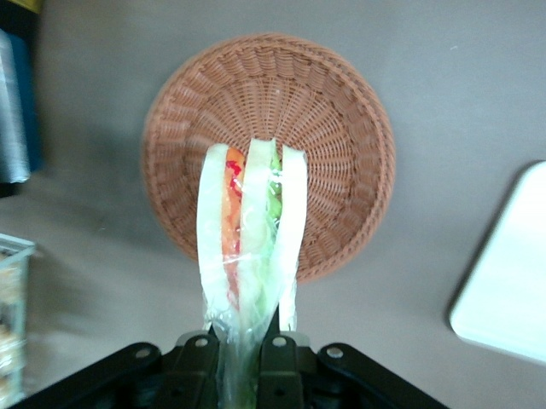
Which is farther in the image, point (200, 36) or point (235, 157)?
point (200, 36)

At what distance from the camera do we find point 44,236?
0.489 m

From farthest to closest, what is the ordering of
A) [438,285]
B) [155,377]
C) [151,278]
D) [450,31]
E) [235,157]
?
[151,278]
[438,285]
[450,31]
[235,157]
[155,377]

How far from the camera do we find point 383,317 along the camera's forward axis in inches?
19.08

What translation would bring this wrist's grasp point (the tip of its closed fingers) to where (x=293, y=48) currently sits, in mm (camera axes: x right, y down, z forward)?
(31, -220, 179)

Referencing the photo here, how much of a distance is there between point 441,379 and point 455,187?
0.998 feet

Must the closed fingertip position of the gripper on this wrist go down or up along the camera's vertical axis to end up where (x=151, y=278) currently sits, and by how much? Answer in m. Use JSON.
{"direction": "down", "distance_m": 0.052}

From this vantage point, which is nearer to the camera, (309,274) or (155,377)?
(155,377)

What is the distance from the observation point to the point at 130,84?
0.419 metres

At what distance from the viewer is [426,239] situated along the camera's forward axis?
1.465ft

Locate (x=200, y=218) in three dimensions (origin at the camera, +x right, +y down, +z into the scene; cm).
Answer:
(-3.3, 0.4, 14.7)

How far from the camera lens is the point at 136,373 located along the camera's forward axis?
100 mm

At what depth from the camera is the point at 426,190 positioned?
42.9 cm

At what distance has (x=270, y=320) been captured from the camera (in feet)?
0.430

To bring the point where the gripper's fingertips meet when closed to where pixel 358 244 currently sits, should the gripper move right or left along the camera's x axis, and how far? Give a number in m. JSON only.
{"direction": "right", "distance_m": 0.111}

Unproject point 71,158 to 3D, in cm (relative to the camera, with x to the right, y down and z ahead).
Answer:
(-28.0, -7.0, 45.2)

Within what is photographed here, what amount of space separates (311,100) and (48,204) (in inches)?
15.70

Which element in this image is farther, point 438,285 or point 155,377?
point 438,285

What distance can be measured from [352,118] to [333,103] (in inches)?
1.27

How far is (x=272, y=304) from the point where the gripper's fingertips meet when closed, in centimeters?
3.5

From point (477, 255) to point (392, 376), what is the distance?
425mm

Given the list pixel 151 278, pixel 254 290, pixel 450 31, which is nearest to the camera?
pixel 254 290

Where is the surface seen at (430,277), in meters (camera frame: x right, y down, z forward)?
(0.217, 0.096, 0.461)

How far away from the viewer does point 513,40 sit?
1.228ft

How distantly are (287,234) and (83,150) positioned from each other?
413mm

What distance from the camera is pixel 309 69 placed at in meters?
0.364

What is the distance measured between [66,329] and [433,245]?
1.897 ft
